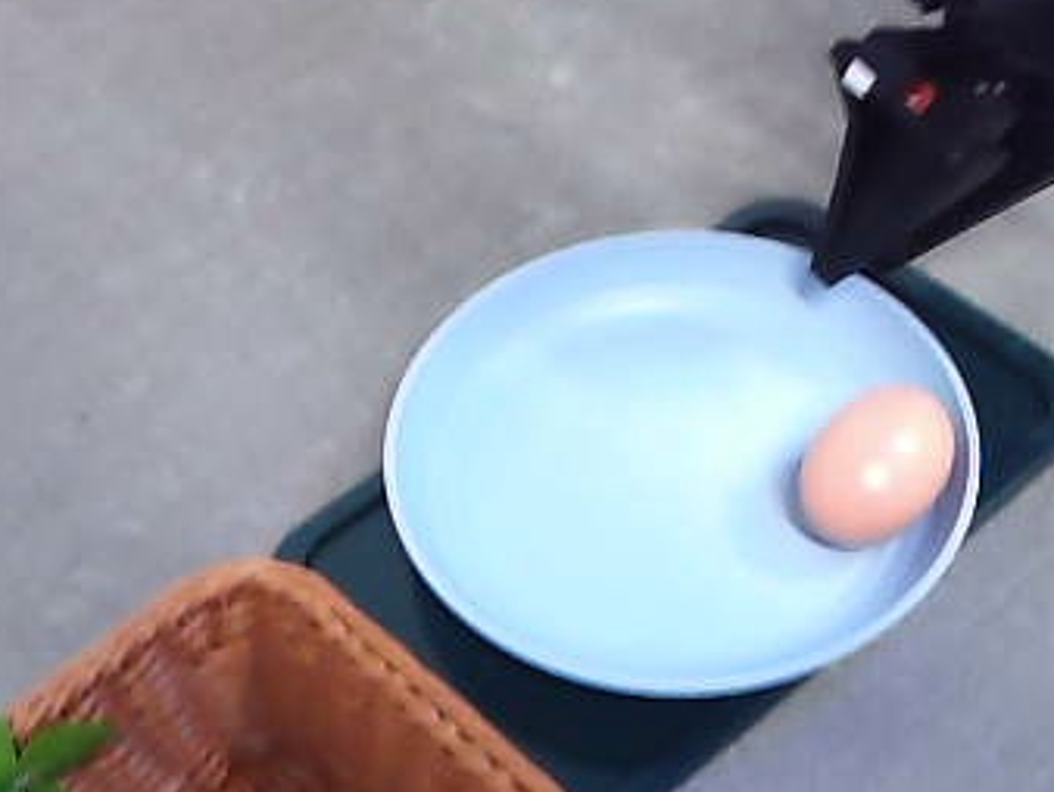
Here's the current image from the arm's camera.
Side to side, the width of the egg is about 5.9cm.
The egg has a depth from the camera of 47.4cm.
